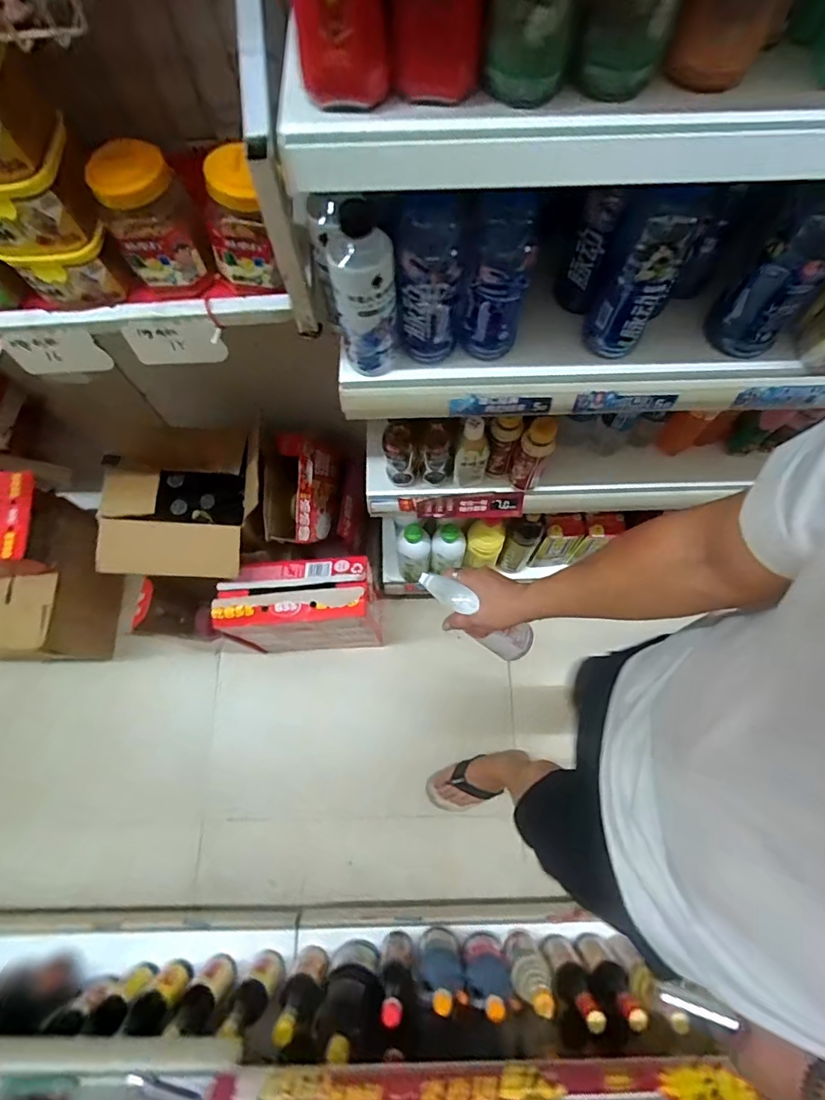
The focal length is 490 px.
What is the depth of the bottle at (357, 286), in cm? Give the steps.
Edges: (356, 197), (367, 376)
Physical size ≈ 19.3 cm
Size in the image = √((367 − 356)² + (376 − 197)²) = 179 px
Depth = focal length × physical size / size in the image = 490 × 19.3 / 179 = 52.8 cm
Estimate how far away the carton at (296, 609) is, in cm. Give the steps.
Edges: (209, 611), (376, 599)
Physical size ≈ 39.5 cm
Size in the image = √((376 − 209)² + (611 − 599)²) = 167 px
Depth = focal length × physical size / size in the image = 490 × 39.5 / 167 = 115.9 cm
